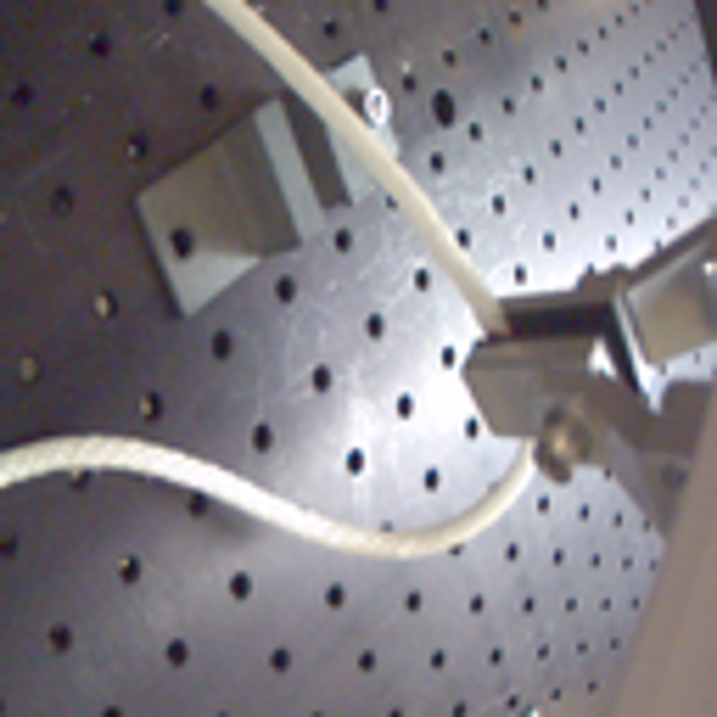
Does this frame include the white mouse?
No
